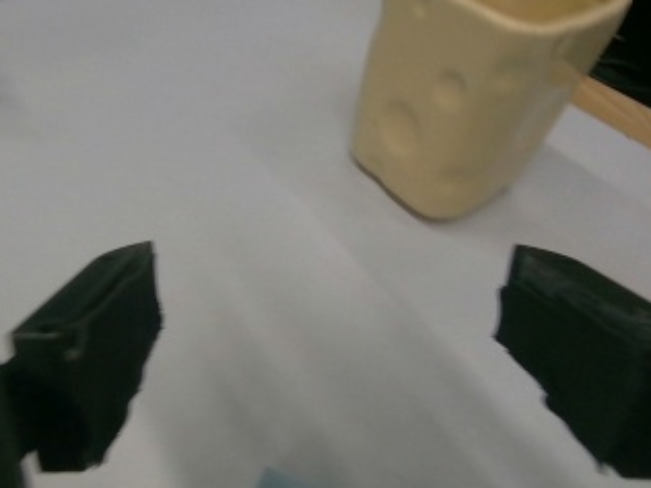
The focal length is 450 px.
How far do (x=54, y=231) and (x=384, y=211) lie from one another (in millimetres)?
175

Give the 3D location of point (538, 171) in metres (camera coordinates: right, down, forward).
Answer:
(0.135, -0.046, 0.298)

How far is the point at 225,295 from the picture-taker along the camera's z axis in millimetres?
206

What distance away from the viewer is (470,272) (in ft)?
0.777

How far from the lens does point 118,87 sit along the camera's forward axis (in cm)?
29.5

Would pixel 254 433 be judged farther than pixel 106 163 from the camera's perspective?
No

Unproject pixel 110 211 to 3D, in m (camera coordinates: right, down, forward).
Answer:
(-0.114, -0.018, 0.227)

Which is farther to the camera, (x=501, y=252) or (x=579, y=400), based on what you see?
(x=501, y=252)

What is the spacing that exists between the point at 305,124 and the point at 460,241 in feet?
0.409

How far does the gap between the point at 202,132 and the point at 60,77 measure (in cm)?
11.7

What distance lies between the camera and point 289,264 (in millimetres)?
223

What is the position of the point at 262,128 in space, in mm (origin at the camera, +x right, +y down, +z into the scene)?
(-41, -75, 287)

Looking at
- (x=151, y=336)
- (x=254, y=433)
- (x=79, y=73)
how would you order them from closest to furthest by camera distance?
(x=151, y=336) < (x=254, y=433) < (x=79, y=73)

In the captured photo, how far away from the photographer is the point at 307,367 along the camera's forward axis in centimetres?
19.1

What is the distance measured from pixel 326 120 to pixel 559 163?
15.4 cm

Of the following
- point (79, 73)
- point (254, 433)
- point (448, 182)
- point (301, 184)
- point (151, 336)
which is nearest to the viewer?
point (151, 336)

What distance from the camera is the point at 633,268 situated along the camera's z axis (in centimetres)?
25.5

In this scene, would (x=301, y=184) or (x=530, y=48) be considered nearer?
(x=530, y=48)

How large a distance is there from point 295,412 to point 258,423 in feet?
0.050

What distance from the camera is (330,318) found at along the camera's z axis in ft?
0.682

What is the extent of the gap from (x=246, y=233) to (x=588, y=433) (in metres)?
0.180

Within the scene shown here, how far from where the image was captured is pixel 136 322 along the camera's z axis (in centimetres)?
7.8

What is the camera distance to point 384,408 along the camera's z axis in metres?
0.185
